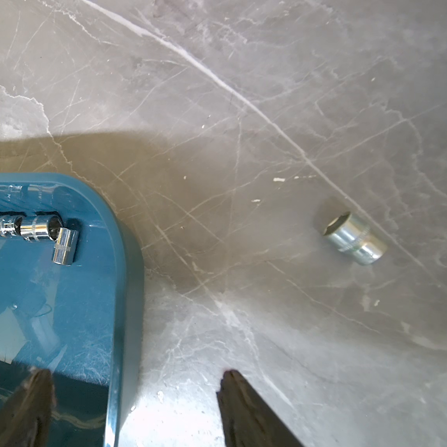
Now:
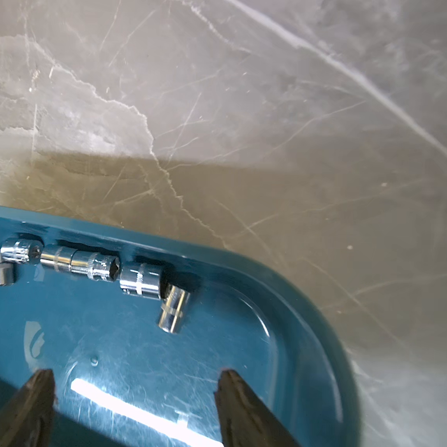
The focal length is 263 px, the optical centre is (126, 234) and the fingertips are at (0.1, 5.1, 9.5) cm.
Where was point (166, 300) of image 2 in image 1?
[57, 240]
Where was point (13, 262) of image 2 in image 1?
out of view
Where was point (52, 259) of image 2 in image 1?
out of view
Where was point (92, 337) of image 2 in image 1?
[11, 286]
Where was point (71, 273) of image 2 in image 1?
out of view
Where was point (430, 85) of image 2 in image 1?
[225, 50]
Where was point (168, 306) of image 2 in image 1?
[58, 244]
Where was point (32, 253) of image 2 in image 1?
out of view
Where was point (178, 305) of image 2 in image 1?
[65, 242]
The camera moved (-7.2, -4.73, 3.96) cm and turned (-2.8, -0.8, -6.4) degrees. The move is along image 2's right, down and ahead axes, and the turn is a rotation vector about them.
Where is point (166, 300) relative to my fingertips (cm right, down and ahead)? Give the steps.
In image 1: (57, 240)
Lens distortion: small
Without the rotation = (57, 240) rotated by (2.8, 0.8, 6.4) degrees = (61, 220)
Parallax in x = 61 − 166 = -105 px
Pixels from centre = 61 − 126 = -65 px
Depth = (focal length × move right − pixels from centre × move ahead) / parallax = (263 × (-7.2) − (-65) × 3.96) / (-105) = (-1893.6 − (-257.4)) / (-105) = -1636.2 / (-105) = 15.6 cm
Right of the camera ≈ 2.4 cm
Down from the camera ≈ 3.6 cm
From the fingertips = (right, down, depth) − fingertips = (2.4, 3.6, 15.6) − (0.1, 5.1, 9.5) = (2.3, -1.5, 6.1) cm
Would closing now pinch that exact spot? no
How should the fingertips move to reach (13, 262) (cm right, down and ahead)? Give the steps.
In image 1: out of view, so can't triangulate
Estimated depth ≈ 19.9 cm
Right of the camera = (x − centre x) × depth / focal length = (13 − 126) × 19.9 / 263 = -8.6 cm
Down from the camera = (y − centre y) × depth / focal length = (262 − 234) × 19.9 / 263 = 2.1 cm
From the fingertips = (right, down, depth) − fingertips = (-8.6, 2.1, 19.9) − (0.1, 5.1, 9.5) = (-8.7, -3.0, 10.4) cm
Would closing now pinch that exact spot? no
